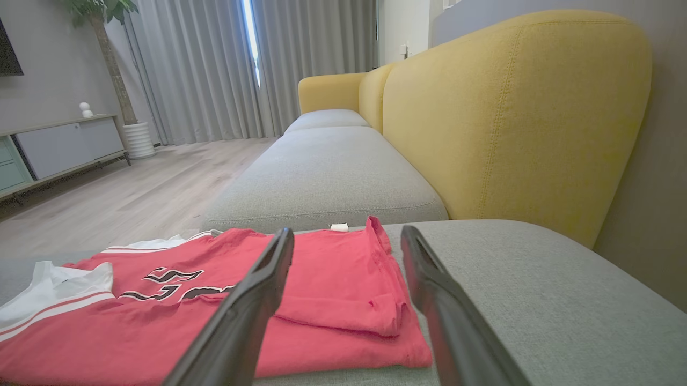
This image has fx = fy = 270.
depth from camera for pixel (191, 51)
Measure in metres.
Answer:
About 3.06 meters from the camera.
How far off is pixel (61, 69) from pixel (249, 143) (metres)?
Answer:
Straight line: 1.72 meters.
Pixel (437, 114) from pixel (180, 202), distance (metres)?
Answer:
Straight line: 1.53 meters.
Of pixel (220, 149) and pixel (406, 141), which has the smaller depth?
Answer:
I'd say pixel (406, 141).
